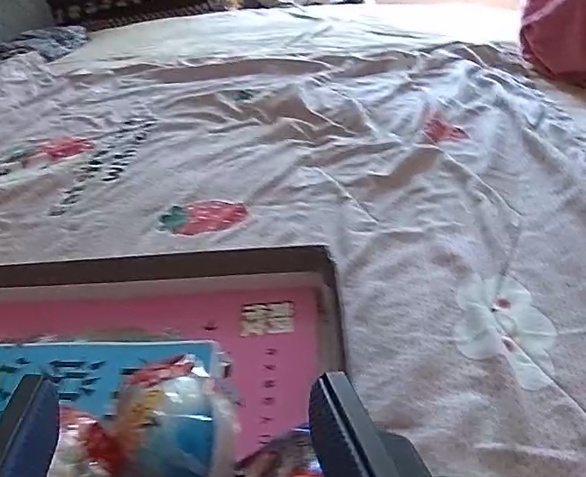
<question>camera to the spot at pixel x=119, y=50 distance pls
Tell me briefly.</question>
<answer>Its depth is about 1.250 meters.</answer>
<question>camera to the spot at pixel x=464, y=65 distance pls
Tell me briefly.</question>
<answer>Its depth is about 0.765 meters.</answer>
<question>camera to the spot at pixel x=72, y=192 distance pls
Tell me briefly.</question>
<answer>Its depth is about 0.519 meters.</answer>
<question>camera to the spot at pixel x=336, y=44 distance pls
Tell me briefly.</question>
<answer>Its depth is about 1.092 meters.</answer>
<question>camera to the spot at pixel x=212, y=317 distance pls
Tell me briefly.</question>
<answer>Its depth is about 0.334 meters.</answer>
